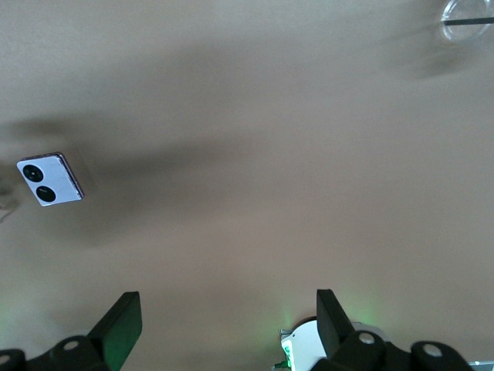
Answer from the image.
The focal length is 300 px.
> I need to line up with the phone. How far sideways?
30.9 centimetres left
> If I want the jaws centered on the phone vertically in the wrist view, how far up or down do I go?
4.4 centimetres up
